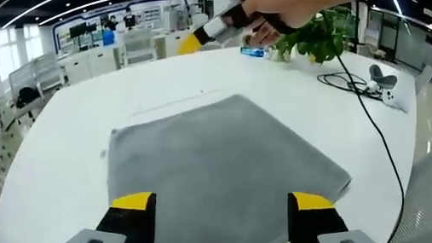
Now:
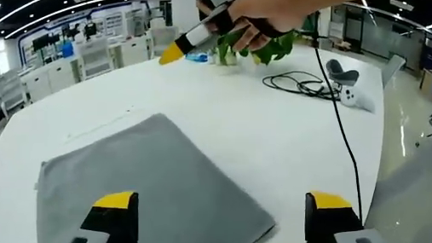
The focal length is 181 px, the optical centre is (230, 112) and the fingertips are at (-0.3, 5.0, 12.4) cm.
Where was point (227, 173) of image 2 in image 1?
[309, 144]
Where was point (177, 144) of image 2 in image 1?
[260, 119]
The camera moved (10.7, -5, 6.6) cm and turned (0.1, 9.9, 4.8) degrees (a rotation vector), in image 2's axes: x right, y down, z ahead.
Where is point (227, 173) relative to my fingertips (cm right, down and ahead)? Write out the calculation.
In image 1: (309, 144)
Lens distortion: too large to triangulate
Depth ≈ 29.2 cm
Right of the camera ≈ -0.4 cm
Down from the camera ≈ 10.3 cm
From the fingertips = (right, down, depth) - fingertips = (-0.4, 10.3, 29.2) - (-0.3, 5.0, 12.4) = (-0.1, 5.3, 16.8) cm
Between the fingers? no
